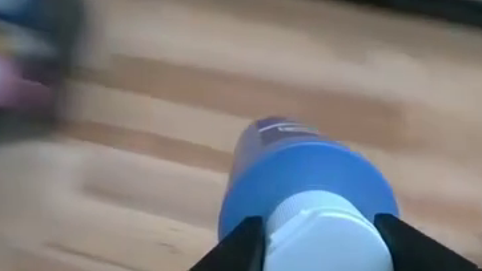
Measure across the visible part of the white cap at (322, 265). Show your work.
Real span ≈ 2.6 cm
Opposite edges: (264, 265), (392, 265)
Span in the image = 392 - 264 = 128 px
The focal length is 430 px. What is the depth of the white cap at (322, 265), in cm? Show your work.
Depth = focal length * real span / span in the image = 430 * 2.6 / 128 = 8.7 cm
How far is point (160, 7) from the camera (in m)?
0.323
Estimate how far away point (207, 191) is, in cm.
32.5
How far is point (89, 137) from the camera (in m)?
0.332
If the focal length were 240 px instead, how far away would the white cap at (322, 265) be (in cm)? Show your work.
Depth = focal length * real span / span in the image = 240 * 2.6 / 128 = 4.9 cm
